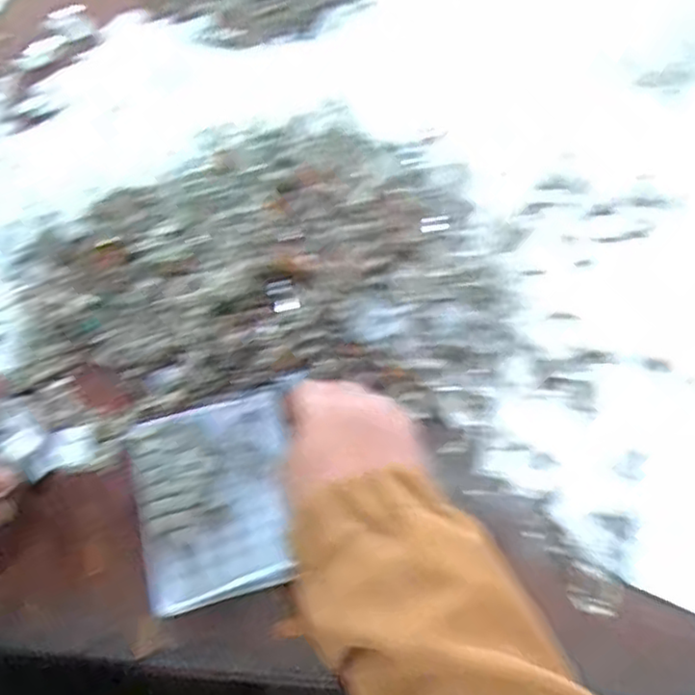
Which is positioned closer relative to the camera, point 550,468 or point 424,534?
point 424,534

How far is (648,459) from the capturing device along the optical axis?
458mm

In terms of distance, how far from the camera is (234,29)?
83.7 centimetres

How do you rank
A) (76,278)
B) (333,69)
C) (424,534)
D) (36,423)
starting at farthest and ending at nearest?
(333,69), (76,278), (36,423), (424,534)

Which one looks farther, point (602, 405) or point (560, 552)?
point (602, 405)

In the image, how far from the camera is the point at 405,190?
509mm

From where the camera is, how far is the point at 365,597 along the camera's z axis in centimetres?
31.3

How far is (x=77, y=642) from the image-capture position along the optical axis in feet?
1.338

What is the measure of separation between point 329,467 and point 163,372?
6.39 inches

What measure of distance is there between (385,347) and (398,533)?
18.3 cm

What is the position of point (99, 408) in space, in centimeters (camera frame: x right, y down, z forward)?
(-16.6, 4.1, 48.6)

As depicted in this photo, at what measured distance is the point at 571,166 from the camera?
2.138 feet

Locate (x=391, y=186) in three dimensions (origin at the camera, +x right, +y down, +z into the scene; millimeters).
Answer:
(30, -111, 499)

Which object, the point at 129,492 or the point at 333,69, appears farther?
the point at 333,69

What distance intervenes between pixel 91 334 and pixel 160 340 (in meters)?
0.057

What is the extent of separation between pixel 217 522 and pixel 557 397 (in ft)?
0.780

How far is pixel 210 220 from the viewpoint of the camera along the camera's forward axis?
47.3cm

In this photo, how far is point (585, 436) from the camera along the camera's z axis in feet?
1.548

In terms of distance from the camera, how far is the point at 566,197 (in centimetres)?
62.7

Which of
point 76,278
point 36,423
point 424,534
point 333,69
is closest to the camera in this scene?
point 424,534

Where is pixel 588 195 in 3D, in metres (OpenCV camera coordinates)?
(0.212, -0.133, 0.637)

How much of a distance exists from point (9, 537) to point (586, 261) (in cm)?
46.2

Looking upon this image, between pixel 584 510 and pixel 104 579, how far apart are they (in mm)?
290
